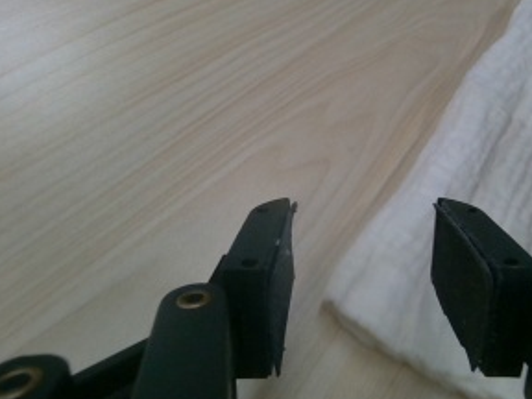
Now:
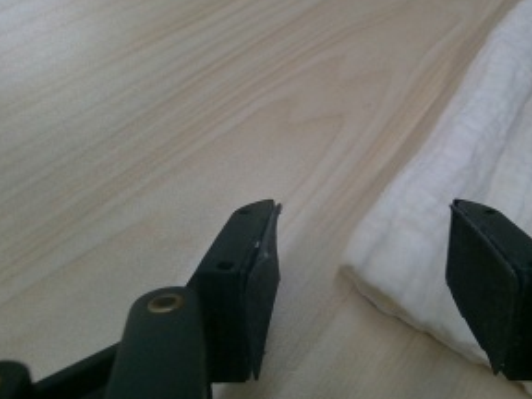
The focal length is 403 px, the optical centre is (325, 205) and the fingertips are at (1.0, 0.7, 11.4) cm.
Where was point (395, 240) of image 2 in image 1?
[372, 275]
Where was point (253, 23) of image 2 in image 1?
[244, 73]
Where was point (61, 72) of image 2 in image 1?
[64, 129]
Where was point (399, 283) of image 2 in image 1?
[377, 316]
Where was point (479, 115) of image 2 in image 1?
[453, 155]
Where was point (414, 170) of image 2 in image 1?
[392, 209]
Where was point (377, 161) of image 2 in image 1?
[360, 203]
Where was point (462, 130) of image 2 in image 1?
[437, 169]
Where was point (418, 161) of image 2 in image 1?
[396, 200]
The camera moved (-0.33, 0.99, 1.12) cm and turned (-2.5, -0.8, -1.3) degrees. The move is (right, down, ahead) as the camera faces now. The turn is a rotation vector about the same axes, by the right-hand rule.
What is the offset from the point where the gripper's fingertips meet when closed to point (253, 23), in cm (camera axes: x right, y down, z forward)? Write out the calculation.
In image 1: (244, 73)
Lens distortion: small
Without the rotation = (244, 73) rotated by (2.5, 0.8, 1.3) degrees = (252, 52)
Parallax in y = 52 − 23 = 29 px
Pixels from centre = 52 − 205 = -153 px
Depth = (focal length × move down − pixels from centre × move ahead) / parallax = (403 × 0.99 − (-153) × 1.12) / 29 = (398.97 − (-171.36)) / 29 = 570.33 / 29 = 19.7 cm
Right of the camera = (x − centre x) × depth / focal length = (253 − 325) × 19.7 / 403 = -3.5 cm
Down from the camera = (y − centre y) × depth / focal length = (23 − 205) × 19.7 / 403 = -8.9 cm
From the fingertips = (right, down, depth) − fingertips = (-3.5, -8.9, 19.7) − (1.0, 0.7, 11.4) = (-4.5, -9.6, 8.3) cm
Would closing now pinch that exact spot? no
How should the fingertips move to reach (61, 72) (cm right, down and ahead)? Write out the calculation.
In image 1: (64, 129)
Lens distortion: small
Without the rotation = (64, 129) rotated by (2.5, 0.8, 1.3) degrees = (71, 106)
Parallax in y = 106 − 72 = 34 px
Pixels from centre = 106 − 205 = -99 px
Depth = (focal length × move down − pixels from centre × move ahead) / parallax = (403 × 0.99 − (-99) × 1.12) / 34 = (398.97 − (-110.88)) / 34 = 509.85 / 34 = 15.0 cm
Right of the camera = (x − centre x) × depth / focal length = (61 − 325) × 15.0 / 403 = -9.8 cm
Down from the camera = (y − centre y) × depth / focal length = (72 − 205) × 15.0 / 403 = -5.0 cm
From the fingertips = (right, down, depth) − fingertips = (-9.8, -5.0, 15.0) − (1.0, 0.7, 11.4) = (-10.8, -5.7, 3.6) cm
Would closing now pinch that exact spot? no
